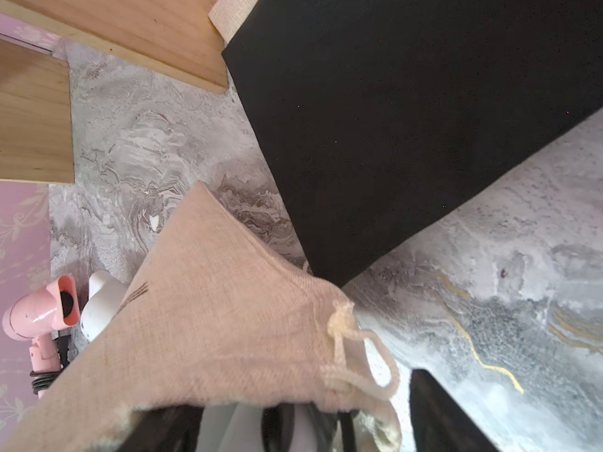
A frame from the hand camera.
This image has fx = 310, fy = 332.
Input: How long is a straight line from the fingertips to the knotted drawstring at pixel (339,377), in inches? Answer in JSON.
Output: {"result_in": 0.8}
